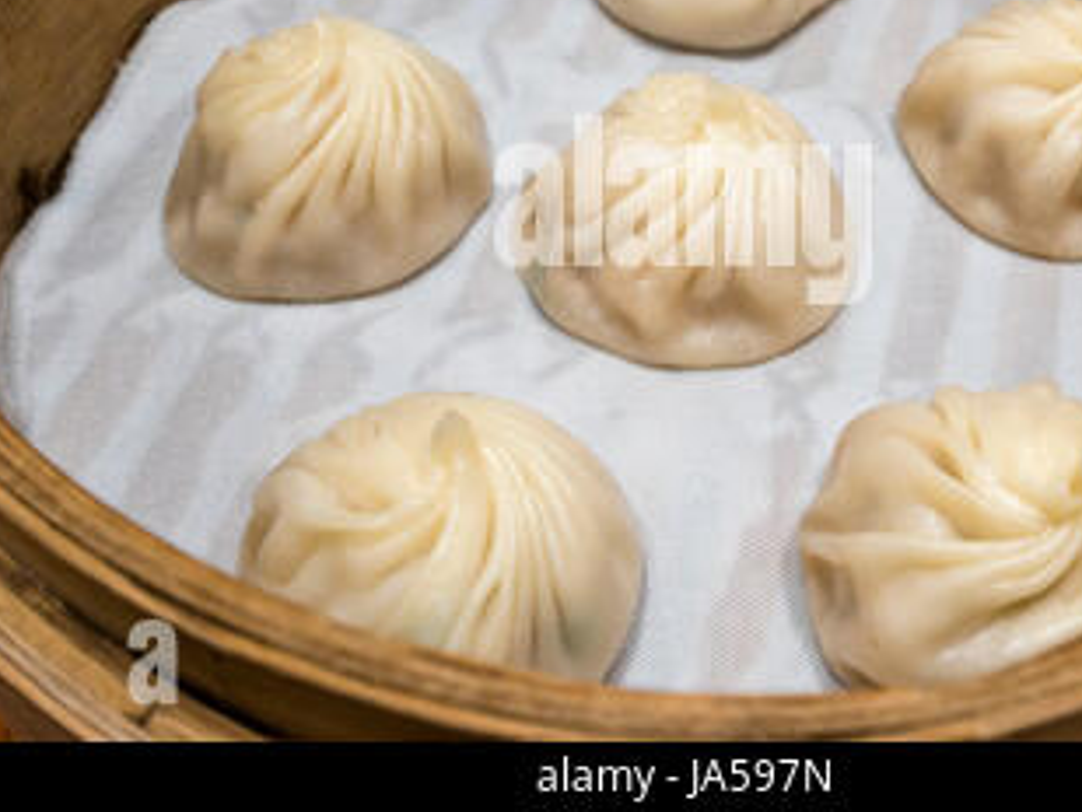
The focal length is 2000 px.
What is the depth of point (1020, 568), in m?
0.265
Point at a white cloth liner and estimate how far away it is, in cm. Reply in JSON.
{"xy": [670, 432], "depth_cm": 30.2}
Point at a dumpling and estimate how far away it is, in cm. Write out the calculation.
Location: (456, 533)
Opposite edges: (257, 495), (639, 575)
Size in pixels = sqrt((639 - 257)**2 + (575 - 495)**2) = 390 px
Physical size ~ 5.2 cm
Distance from the camera = focal length * physical size / size in pixels = 2000 * 5.2 / 390 = 26.7 cm
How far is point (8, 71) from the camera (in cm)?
30.8
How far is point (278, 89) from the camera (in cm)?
31.4
